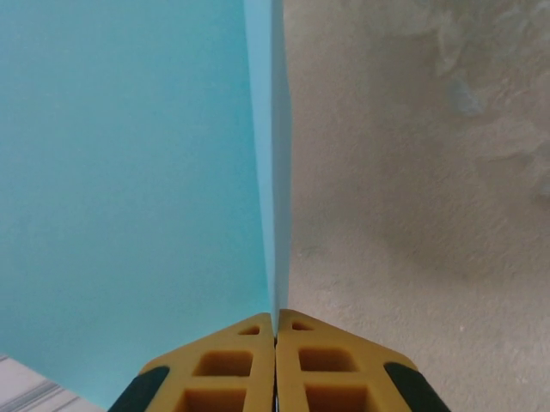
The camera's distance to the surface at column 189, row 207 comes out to 12 cm.
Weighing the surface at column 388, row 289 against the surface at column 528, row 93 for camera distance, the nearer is the surface at column 528, row 93.
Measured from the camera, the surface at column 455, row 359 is 11 cm away.
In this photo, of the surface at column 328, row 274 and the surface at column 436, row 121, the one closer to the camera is the surface at column 436, row 121.
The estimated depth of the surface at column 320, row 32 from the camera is 11 cm.
